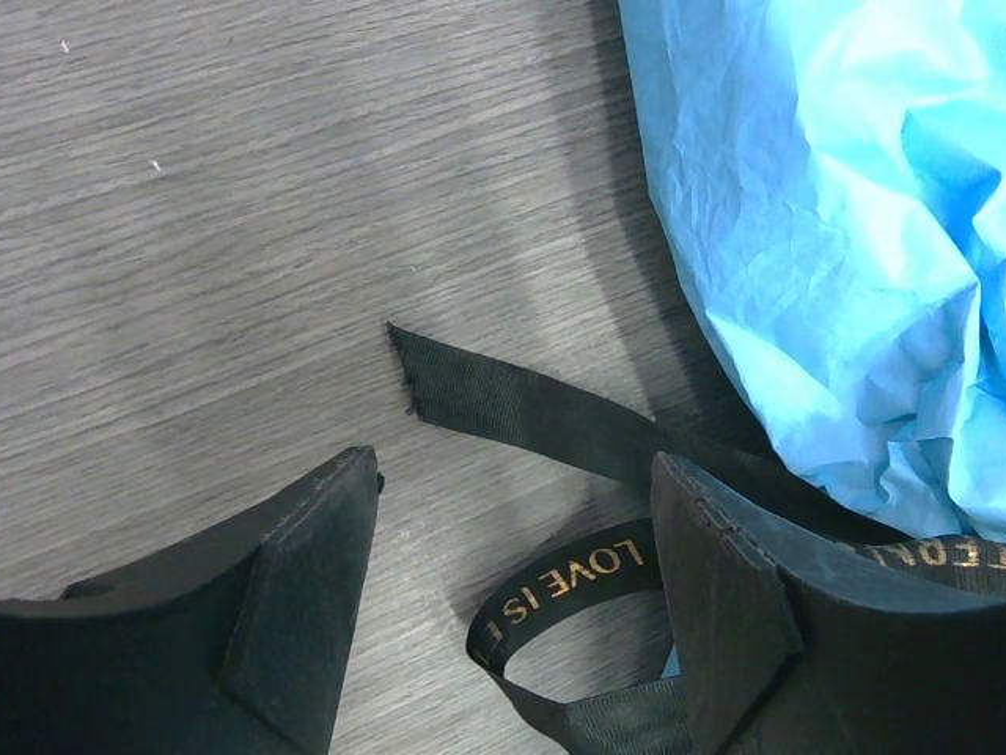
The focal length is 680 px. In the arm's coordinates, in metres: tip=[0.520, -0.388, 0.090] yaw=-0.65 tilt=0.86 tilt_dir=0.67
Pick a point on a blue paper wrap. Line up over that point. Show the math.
Blue paper wrap: at (896, 140)
Going straight down, the gripper lands at: (452, 428)
Gap right in the picture ~ 0.094 m
Gap up in the picture ~ 0.075 m
Picture right, in the arm's axes = (cos(yaw), sin(yaw)) = (cos(-0.65), sin(-0.65)) = (0.796, -0.605)
Picture up, in the arm's axes = (-sin(yaw), cos(yaw)) = (0.605, 0.796)
Move = gap right * picture right + gap up * picture up = 0.094 * (0.796, -0.605) + 0.075 * (0.605, 0.796) = (0.120, 0.003) m
Target = tip + move = (0.520, -0.388) + (0.120, 0.003) = (0.640, -0.385) m
Length of the move = sqrt(0.120**2 + 0.003**2) = 0.120 m
Lined up before moving (within 0.02 m)? 0.120 >= 0.02, so no
